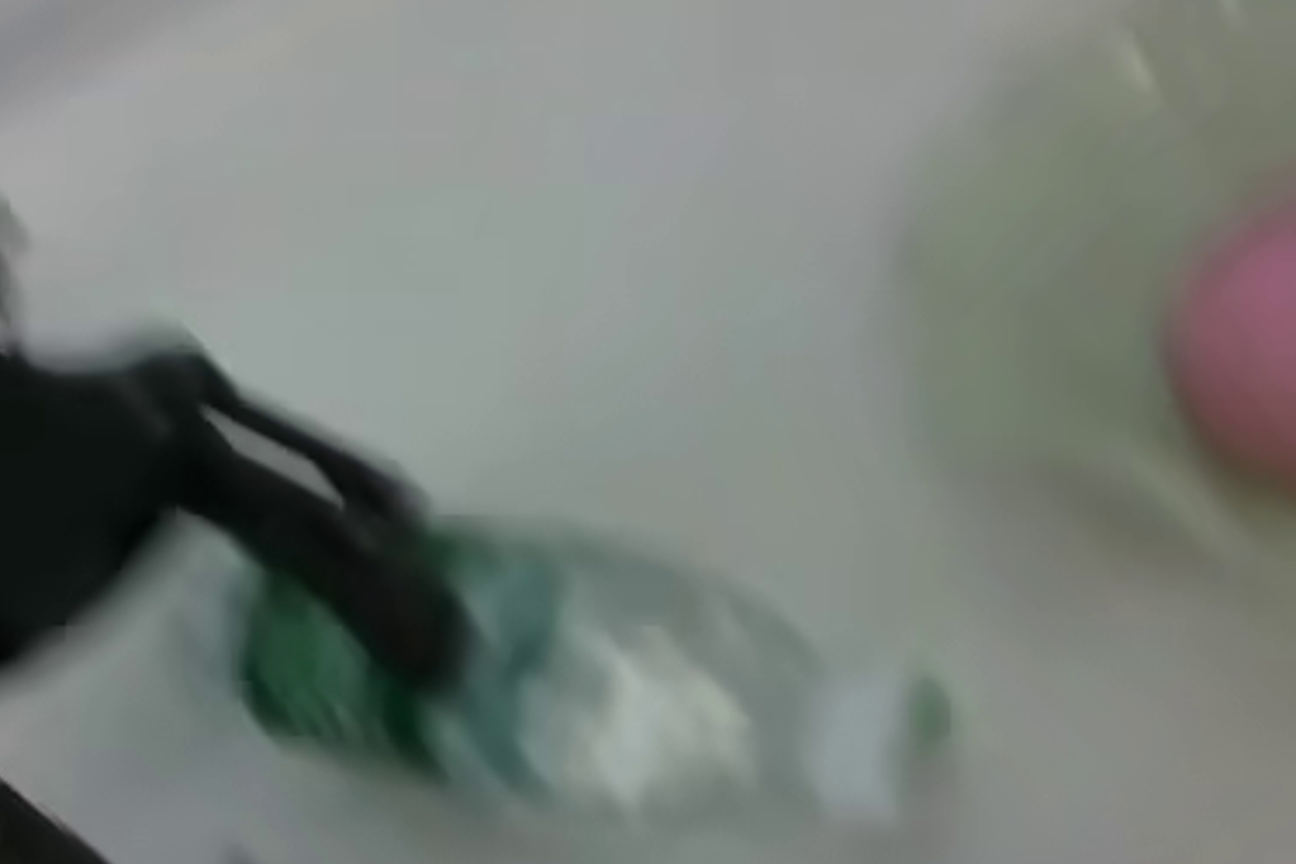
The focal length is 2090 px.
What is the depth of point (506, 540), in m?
0.44
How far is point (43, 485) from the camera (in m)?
0.35
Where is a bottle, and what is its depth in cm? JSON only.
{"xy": [634, 692], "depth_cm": 40.5}
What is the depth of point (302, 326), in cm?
62.3
